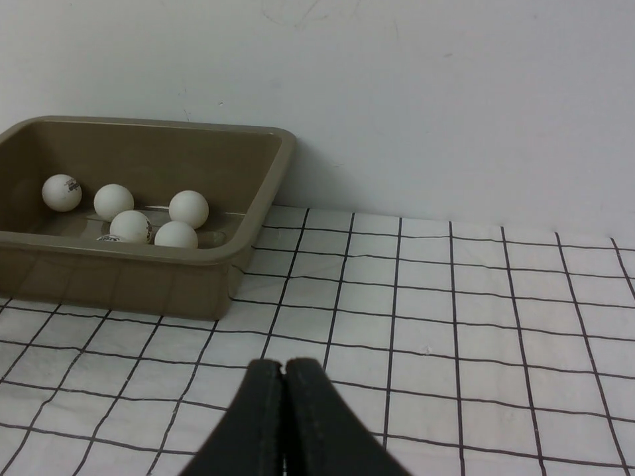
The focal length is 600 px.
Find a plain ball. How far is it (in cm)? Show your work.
Pixel: (187, 206)
Edge pixels: (171, 201), (208, 215)
Size in pixels = sqrt((208 - 171)^2 + (215 - 201)^2) = 40 px
Physical size: about 4.0 cm
Distance from the camera = focal length * physical size / size in pixels = 600 * 4.0 / 40 = 60.0 cm
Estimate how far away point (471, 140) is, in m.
0.558
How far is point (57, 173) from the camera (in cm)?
65.8
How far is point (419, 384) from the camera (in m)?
0.436
